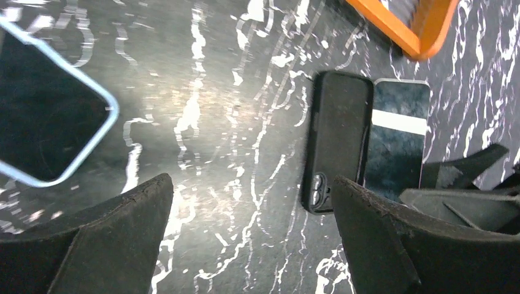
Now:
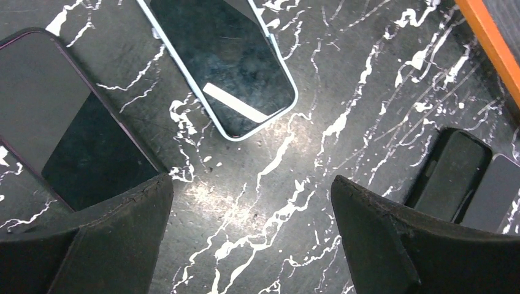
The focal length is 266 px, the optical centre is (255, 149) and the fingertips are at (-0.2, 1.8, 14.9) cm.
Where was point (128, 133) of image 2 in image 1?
out of view
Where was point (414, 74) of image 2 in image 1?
[258, 27]
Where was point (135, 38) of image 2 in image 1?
out of view
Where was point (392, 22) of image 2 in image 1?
out of view
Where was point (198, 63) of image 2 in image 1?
out of view
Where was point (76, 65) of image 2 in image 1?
out of view
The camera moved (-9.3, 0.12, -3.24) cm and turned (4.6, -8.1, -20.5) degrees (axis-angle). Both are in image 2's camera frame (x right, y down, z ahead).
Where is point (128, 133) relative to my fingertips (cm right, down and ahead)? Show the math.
In image 1: out of view, so can't triangulate
Depth ≈ 20.3 cm
Right of the camera = (x - centre x) × depth / focal length = (128 - 255) × 20.3 / 266 = -9.7 cm
Down from the camera = (y - centre y) × depth / focal length = (133 - 149) × 20.3 / 266 = -1.2 cm
Offset = (right, down, depth) - fingertips = (-9.7, -1.2, 20.3) - (-0.2, 1.8, 14.9) = (-9.5, -3.0, 5.4) cm
Would closing now pinch that exact spot? no
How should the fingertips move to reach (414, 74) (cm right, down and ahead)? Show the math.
In image 1: (258, 27)
Lens distortion: small
Corrected for the turn = (258, 27) rotated by (-4.6, 8.1, 20.5) degrees = (333, 64)
Shift in x = 333 - 414 = -81 px
Pixels from centre = 333 - 255 = 78 px
Depth = (focal length × move right - pixels from centre × move ahead) / shift = (266 × (-9.3) - 78 × (-3.24)) / (-81) = (-2473.8 - (-252.72)) / (-81) = -2221.08 / (-81) = 27.4 cm
Right of the camera ≈ 16.7 cm
Down from the camera ≈ -7.9 cm
Offset = (right, down, depth) - fingertips = (16.7, -7.9, 27.4) - (-0.2, 1.8, 14.9) = (16.9, -9.7, 12.5) cm
Would closing now pinch that exact spot? no
